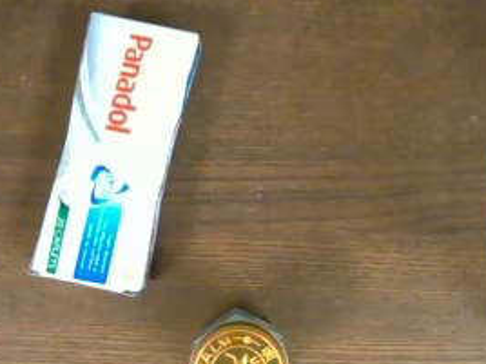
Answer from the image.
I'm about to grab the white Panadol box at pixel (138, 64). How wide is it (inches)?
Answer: 1.8 inches
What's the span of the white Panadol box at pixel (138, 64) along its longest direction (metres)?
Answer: 0.120 metres
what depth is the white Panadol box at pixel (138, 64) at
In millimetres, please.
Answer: 267 millimetres
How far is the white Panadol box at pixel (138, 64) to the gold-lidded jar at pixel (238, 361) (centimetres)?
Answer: 13.8 centimetres
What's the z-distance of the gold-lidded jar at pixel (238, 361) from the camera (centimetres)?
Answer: 23.1 centimetres
